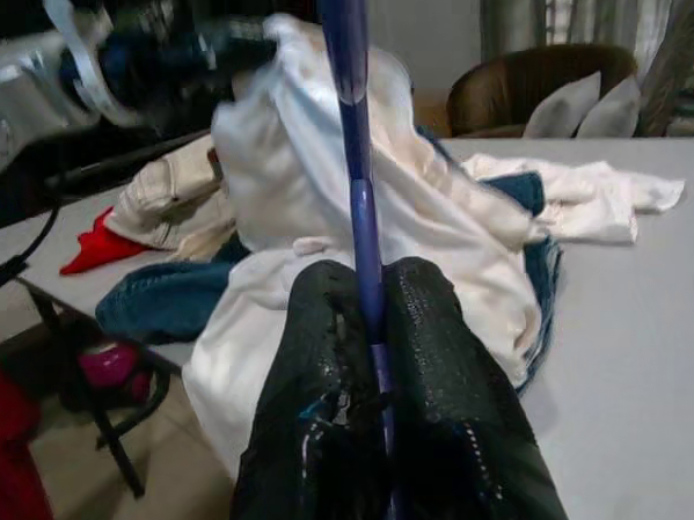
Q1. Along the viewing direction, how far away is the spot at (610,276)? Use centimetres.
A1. I'd estimate 39.8 cm.

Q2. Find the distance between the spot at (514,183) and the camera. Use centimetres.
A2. Estimated at 45.2 cm.

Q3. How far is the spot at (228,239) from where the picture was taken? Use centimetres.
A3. It's 51.1 cm away.

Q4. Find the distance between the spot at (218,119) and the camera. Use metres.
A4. 0.311 m, roughly.

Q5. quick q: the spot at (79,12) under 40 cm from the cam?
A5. yes

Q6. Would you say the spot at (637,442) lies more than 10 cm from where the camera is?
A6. yes

